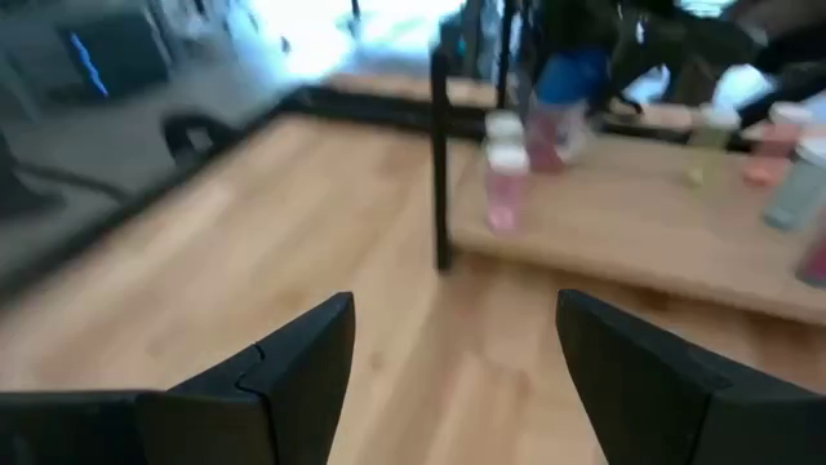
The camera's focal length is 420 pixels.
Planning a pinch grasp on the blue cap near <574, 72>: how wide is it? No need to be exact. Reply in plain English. It's about 48 millimeters across.
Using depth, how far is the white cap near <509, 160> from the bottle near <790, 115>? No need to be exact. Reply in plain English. Approximately 232 millimeters.
